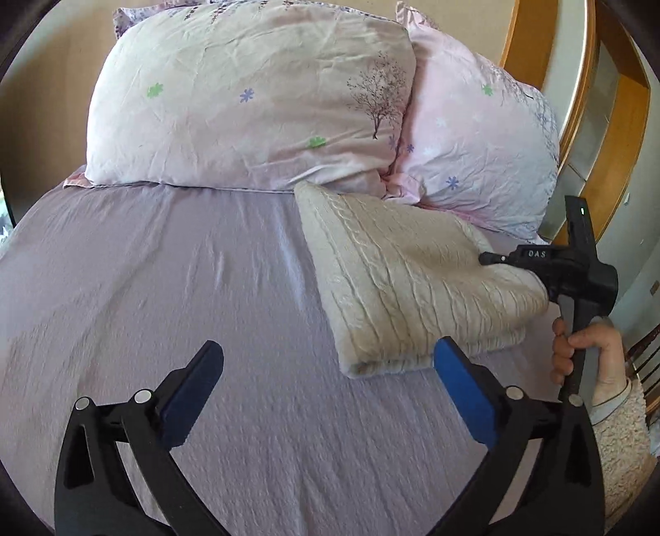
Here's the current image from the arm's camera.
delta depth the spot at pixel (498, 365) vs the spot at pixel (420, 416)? Approx. 4.4 cm.
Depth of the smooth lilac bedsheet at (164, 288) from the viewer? Approx. 18.0 cm.
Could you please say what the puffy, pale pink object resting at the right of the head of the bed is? A pillow
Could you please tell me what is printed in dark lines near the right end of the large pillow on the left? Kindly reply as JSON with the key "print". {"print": "a bare, branching tree"}
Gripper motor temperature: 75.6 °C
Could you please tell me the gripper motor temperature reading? 75.6 °C
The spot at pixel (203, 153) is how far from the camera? Approx. 27.2 cm.
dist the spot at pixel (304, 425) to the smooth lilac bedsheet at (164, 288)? Approx. 15.2 cm.
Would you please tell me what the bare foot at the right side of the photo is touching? It is actually a hand rather than a foot, and it is holding a black device with a grip.
